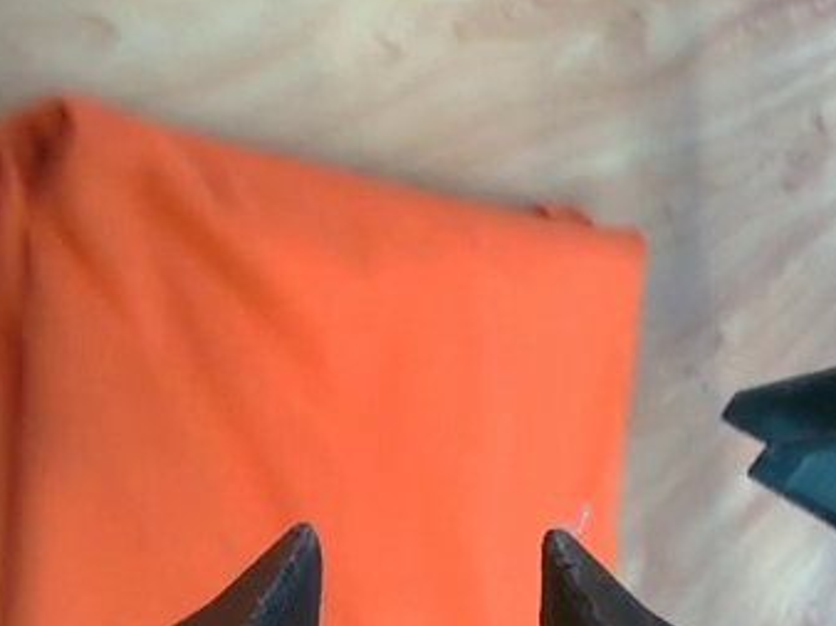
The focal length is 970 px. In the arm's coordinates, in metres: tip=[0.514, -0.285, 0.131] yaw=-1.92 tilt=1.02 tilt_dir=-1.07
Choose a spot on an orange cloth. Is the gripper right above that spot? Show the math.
Orange cloth: at (147, 350)
Spot straight below the gripper: (150, 471)
Offset right in the picture ≈ 0.000 m
Offset up in the picture ≈ 0.026 m
Picture right, in the arm's axes = (cos(yaw), sin(yaw)) = (cos(-1.92), sin(-1.92)) = (-0.342, -0.940)
Picture up, in the arm's axes = (-sin(yaw), cos(yaw)) = (0.940, -0.342)
Move = offset right × picture right + offset up × picture up = 0.000 × (-0.342, -0.940) + 0.026 × (0.940, -0.342) = (0.024, -0.009) m
Goal = tip + move = (0.514, -0.285) + (0.024, -0.009) = (0.538, -0.294) m
Length of the move = √(0.024² + (-0.009)²) = 0.026 m
Lined up (within 0.02 m)? 0.026 ≥ 0.02, so no
